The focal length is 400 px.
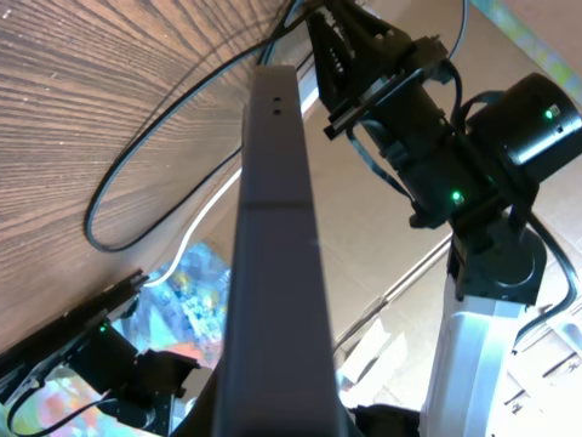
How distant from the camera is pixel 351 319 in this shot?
1.018 meters

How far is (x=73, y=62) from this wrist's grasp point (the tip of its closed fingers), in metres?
0.138

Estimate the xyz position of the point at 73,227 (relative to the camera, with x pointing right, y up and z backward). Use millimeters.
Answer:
(-154, -6, -272)

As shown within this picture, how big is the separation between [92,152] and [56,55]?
8.2 centimetres

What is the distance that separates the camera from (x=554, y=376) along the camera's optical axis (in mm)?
980

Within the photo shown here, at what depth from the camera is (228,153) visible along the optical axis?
1.653ft

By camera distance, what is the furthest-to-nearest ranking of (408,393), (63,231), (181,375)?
(408,393), (181,375), (63,231)

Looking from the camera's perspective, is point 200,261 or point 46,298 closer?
point 46,298

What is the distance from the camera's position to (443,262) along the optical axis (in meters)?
0.961

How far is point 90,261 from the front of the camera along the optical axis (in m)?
0.364

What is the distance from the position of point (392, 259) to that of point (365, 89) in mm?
719

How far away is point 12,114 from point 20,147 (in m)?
0.022

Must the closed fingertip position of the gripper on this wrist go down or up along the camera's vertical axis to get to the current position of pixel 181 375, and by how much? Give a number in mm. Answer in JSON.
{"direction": "down", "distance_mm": 144}

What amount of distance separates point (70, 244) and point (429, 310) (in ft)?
2.905

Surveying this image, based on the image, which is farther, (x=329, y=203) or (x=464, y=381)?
(x=329, y=203)

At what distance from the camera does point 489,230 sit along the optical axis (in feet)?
1.018

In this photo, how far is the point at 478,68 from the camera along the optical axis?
88.8 cm

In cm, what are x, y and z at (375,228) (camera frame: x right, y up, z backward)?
(20.3, -2.5, -96.6)

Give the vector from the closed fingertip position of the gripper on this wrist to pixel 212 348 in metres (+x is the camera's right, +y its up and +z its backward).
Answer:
(-0.217, -0.334, -1.009)

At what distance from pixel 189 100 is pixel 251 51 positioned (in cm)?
6.1

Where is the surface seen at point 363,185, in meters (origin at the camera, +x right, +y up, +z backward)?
(0.171, 0.080, -0.950)

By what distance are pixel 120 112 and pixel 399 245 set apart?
845 mm

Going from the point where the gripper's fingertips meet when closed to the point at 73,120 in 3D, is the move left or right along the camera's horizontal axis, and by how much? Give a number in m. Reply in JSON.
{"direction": "left", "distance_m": 0.097}

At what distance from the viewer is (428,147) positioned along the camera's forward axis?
0.315m

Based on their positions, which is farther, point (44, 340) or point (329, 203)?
point (329, 203)

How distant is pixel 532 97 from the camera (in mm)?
300

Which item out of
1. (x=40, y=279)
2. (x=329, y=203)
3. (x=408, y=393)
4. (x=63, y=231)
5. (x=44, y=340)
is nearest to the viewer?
(x=63, y=231)
